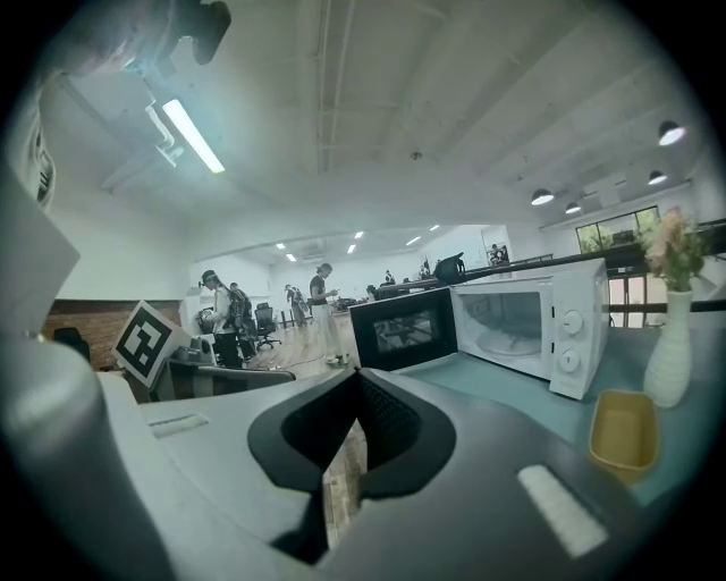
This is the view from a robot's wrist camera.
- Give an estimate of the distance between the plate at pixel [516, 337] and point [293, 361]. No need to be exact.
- Roughly 304 cm in a straight line.
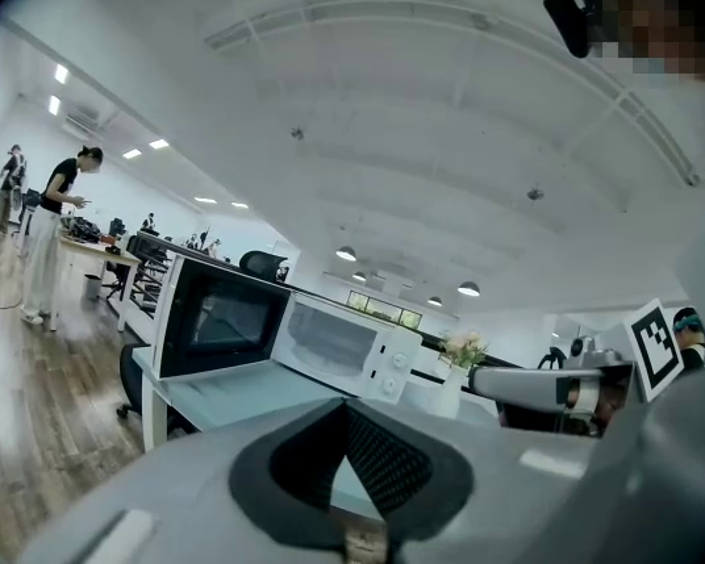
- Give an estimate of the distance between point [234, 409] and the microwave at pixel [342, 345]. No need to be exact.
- Roughly 33 cm in a straight line.
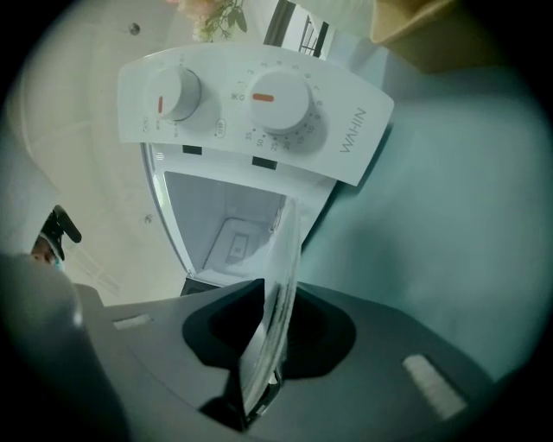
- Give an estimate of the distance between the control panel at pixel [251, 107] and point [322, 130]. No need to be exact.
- Roughly 5 cm in a straight line.
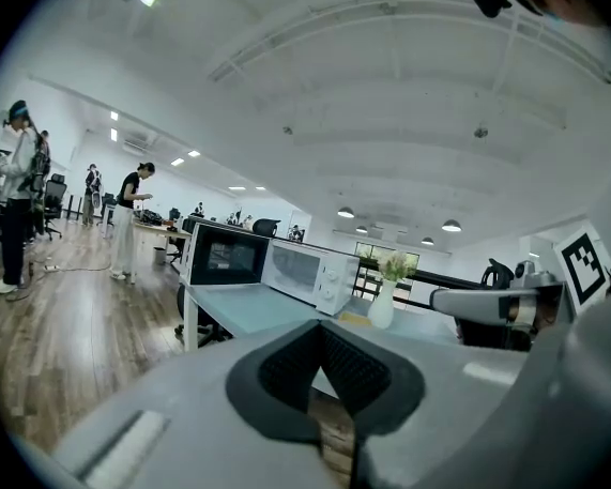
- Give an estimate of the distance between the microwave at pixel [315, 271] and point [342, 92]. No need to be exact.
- Roughly 287 cm in a straight line.
